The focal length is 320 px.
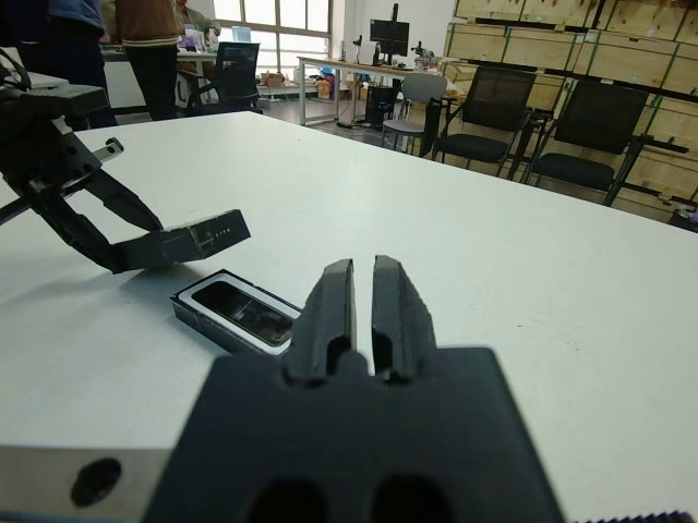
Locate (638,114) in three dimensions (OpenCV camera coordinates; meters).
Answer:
(1.573, -0.934, 1.791)

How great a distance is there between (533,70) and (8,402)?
2.833m

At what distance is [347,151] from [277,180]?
212 mm

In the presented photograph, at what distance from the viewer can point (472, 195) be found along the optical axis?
52.3 centimetres

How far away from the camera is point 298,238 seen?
37.0cm

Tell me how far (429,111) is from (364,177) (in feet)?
5.837

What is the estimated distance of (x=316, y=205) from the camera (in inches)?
17.47

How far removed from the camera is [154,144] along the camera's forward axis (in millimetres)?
604

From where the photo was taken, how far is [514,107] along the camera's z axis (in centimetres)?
208.6

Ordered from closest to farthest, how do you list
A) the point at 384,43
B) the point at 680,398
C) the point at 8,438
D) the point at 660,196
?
the point at 8,438 → the point at 680,398 → the point at 660,196 → the point at 384,43

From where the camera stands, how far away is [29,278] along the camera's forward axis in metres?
0.277

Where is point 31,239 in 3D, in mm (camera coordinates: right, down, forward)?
(-342, -42, 327)

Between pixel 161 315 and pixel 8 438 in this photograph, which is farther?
pixel 161 315

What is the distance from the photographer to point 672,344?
276mm

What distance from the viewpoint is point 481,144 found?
2079mm

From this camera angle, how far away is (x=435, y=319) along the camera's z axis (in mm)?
276

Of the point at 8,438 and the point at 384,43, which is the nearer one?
the point at 8,438

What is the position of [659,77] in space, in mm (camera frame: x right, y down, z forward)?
(1694, -1146, 1763)

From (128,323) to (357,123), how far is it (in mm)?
3718

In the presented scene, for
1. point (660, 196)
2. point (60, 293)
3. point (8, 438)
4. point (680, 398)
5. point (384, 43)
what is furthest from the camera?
point (384, 43)

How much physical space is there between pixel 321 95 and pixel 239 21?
1221 mm

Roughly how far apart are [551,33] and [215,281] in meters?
2.717

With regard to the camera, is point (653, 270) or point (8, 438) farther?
point (653, 270)
